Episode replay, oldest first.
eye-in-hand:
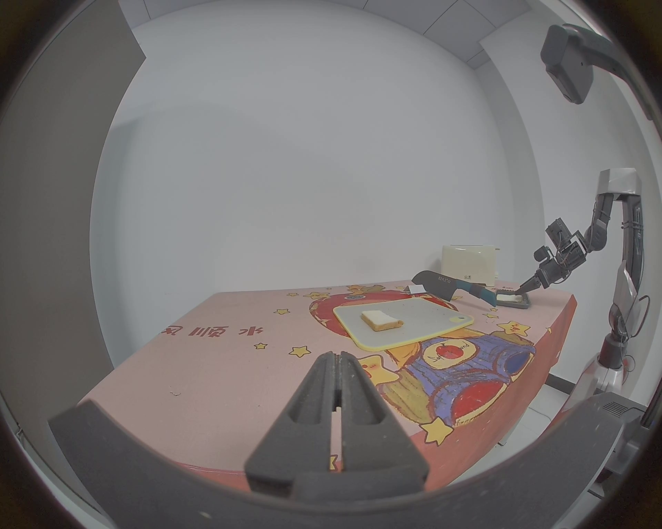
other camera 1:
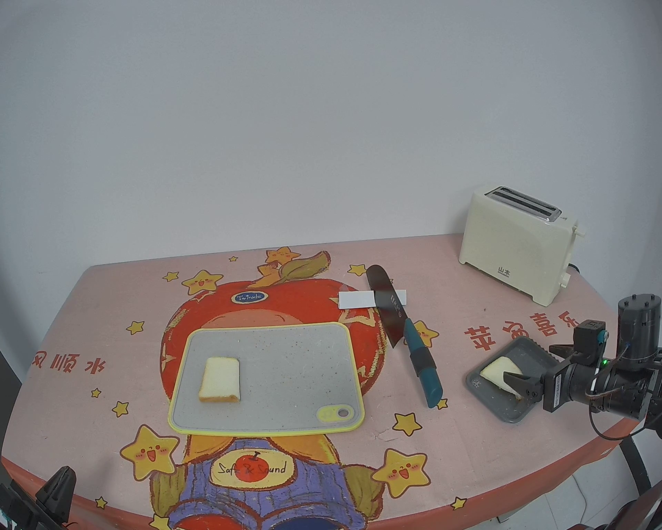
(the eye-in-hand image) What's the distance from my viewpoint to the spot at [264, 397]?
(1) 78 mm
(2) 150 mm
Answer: (2) 150 mm
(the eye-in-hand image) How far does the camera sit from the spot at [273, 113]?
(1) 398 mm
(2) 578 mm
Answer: (2) 578 mm
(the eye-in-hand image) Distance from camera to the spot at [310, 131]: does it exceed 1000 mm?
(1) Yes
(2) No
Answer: (2) No
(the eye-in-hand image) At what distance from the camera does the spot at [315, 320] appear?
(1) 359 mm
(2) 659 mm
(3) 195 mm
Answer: (1) 359 mm
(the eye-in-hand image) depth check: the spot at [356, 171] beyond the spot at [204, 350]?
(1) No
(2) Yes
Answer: (2) Yes
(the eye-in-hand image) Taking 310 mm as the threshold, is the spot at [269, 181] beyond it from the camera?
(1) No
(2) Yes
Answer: (2) Yes
